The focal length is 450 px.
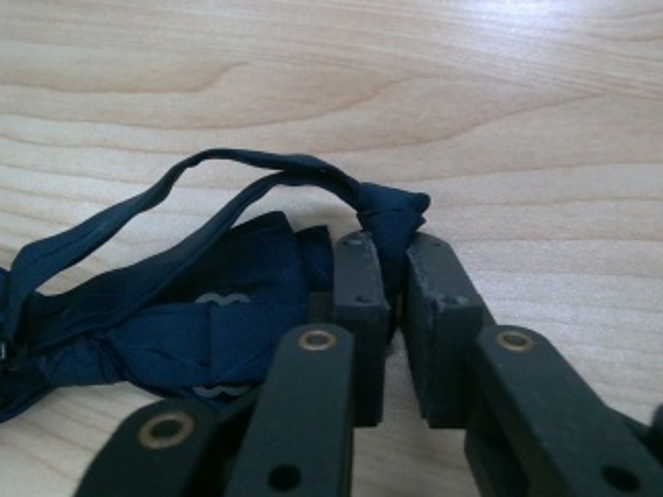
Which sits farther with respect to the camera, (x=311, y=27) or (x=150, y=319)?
(x=311, y=27)

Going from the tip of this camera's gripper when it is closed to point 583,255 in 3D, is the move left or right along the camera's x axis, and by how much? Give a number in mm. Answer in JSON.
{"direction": "right", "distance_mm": 49}

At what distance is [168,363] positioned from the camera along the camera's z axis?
90mm

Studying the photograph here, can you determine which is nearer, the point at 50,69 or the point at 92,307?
the point at 92,307

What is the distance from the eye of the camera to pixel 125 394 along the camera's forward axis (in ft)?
0.382

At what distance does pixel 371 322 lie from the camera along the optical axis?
0.240 ft

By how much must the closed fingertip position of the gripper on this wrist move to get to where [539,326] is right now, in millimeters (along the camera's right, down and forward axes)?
(36, 12, -6)

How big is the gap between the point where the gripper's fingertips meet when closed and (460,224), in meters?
0.024

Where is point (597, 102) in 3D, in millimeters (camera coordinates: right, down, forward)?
(76, -42, 124)

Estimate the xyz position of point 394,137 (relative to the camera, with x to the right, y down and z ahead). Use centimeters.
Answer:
(1.8, -3.2, 13.0)

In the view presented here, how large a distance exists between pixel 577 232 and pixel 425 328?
6.2 centimetres

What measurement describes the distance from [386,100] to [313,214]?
42mm

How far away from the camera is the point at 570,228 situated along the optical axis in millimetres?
113

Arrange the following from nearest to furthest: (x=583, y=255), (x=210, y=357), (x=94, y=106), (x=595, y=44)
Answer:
(x=210, y=357) → (x=583, y=255) → (x=595, y=44) → (x=94, y=106)

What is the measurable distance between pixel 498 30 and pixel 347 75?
5.0 cm

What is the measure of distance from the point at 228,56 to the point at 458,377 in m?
0.126

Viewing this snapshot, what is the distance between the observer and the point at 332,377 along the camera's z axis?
0.203 feet

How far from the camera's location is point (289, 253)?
9.5 centimetres

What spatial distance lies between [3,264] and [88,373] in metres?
0.067

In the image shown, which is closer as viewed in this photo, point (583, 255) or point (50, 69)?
point (583, 255)

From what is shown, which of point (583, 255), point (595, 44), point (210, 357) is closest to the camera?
point (210, 357)

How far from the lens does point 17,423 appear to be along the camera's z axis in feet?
0.390

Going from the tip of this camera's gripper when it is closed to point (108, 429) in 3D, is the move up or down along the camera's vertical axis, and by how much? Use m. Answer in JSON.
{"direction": "down", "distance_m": 0.039}

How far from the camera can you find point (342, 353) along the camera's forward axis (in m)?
0.067

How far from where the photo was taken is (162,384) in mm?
90

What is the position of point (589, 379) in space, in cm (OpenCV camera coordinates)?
(5.9, 3.0, 10.0)

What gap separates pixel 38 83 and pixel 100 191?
5.4cm
